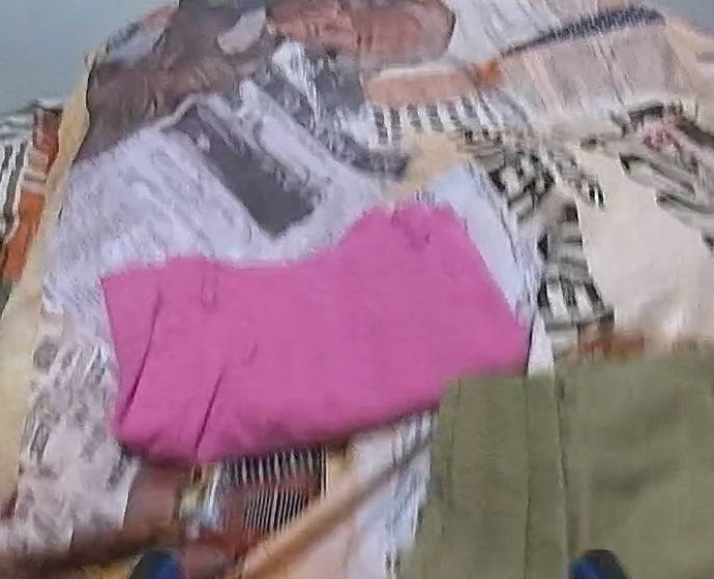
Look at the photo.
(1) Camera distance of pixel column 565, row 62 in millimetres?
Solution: 608
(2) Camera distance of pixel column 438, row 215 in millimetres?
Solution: 452
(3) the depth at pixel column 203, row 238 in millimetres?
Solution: 492
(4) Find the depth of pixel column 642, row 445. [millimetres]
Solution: 239
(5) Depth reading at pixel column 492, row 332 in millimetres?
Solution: 361
